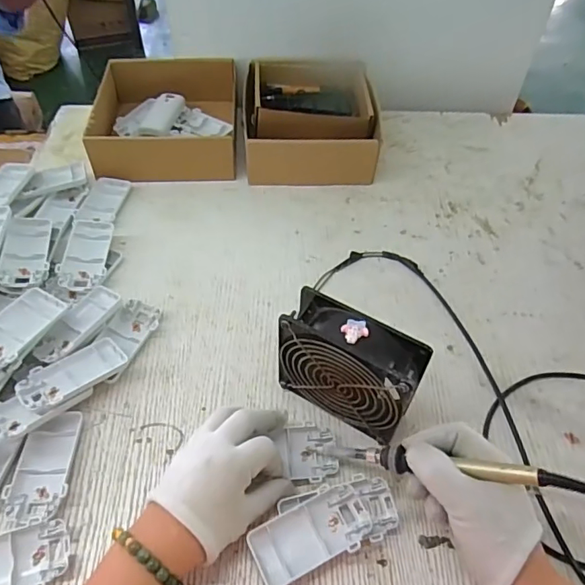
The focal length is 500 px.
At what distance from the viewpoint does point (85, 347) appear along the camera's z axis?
502 millimetres

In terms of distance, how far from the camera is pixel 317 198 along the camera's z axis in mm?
669

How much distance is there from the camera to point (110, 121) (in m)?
0.724

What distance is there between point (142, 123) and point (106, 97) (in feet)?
0.189

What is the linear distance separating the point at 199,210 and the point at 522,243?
0.404 metres

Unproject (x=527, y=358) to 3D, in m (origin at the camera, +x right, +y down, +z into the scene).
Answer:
(0.244, 0.068, 0.524)

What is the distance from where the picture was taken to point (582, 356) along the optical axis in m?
0.528

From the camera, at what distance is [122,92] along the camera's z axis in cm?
77.0

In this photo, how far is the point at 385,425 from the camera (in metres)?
0.433

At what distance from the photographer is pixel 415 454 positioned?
38.7 cm

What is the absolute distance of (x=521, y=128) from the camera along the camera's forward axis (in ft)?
2.476

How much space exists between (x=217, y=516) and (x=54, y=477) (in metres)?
0.177

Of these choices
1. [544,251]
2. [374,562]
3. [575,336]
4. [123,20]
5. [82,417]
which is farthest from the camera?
[123,20]

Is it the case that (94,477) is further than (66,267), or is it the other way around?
(66,267)

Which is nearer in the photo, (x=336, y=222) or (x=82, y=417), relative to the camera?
(x=82, y=417)

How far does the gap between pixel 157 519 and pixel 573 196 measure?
0.631 metres

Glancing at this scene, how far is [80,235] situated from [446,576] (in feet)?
1.662

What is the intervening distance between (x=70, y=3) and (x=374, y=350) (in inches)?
89.20

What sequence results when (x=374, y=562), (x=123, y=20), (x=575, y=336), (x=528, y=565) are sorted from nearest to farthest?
(x=528, y=565) → (x=374, y=562) → (x=575, y=336) → (x=123, y=20)

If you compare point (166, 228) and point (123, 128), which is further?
point (123, 128)

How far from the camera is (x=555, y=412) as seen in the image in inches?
19.29

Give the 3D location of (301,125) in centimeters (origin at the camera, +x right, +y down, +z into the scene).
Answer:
(1.2, -22.5, 67.8)

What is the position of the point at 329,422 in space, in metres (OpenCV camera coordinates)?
(0.035, 0.123, 0.478)
